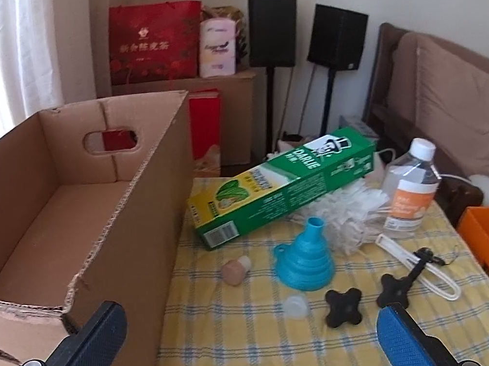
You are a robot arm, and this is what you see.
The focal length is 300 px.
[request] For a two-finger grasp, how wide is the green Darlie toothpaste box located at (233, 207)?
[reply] I'd say 6.9 cm.
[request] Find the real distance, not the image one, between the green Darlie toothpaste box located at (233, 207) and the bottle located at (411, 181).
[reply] Looks like 21.2 cm.
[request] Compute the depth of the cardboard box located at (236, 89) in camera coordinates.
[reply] Roughly 72.6 cm.
